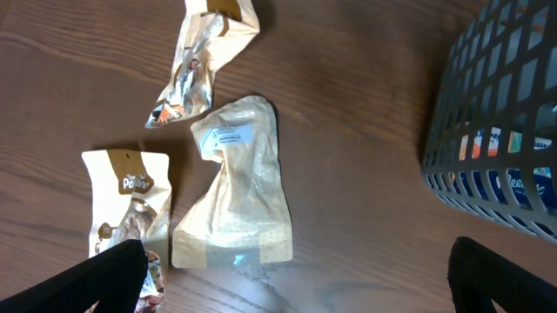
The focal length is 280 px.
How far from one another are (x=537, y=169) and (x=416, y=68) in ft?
0.92

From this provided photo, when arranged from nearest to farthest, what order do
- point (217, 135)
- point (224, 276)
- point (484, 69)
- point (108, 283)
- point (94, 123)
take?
point (108, 283), point (484, 69), point (217, 135), point (224, 276), point (94, 123)

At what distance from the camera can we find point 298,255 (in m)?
0.38

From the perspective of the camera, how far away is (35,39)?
0.44m

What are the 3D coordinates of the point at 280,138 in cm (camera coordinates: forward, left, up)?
(39.7, -0.1, 2.5)

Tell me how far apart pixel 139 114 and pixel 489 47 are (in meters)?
0.43

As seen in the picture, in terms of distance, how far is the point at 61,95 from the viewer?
425 millimetres

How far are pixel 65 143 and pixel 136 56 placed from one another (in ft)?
0.55

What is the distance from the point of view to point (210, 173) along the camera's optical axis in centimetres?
39.9

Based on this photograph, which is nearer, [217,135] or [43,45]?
[217,135]

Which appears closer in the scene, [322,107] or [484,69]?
[484,69]

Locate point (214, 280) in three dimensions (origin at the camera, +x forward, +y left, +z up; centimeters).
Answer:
(38.5, 9.0, -16.9)

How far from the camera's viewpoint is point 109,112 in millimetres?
417

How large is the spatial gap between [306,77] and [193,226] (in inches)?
9.91

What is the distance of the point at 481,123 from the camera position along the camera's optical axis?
22.1cm

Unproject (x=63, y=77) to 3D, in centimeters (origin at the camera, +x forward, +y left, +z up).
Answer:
(42.7, 33.2, 12.1)

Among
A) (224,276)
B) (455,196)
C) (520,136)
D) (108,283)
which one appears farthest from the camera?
(224,276)

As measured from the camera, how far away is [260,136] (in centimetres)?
36.6

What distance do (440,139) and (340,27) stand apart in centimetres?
21.4

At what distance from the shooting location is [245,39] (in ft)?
1.19

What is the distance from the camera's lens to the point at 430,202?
37.7 cm

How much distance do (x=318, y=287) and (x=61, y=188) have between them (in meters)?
0.40

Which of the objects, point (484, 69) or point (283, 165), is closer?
point (484, 69)
